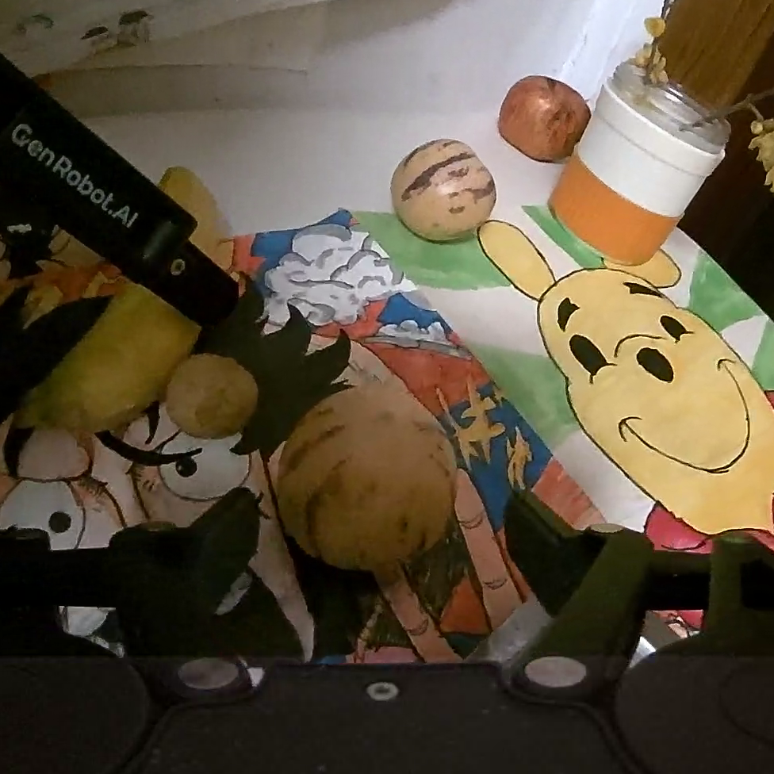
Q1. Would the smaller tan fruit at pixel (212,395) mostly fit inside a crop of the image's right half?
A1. no

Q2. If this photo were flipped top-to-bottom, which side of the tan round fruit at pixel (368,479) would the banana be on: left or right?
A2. left

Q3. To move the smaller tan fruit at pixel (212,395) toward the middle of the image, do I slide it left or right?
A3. right

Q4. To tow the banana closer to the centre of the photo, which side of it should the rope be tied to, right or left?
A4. right

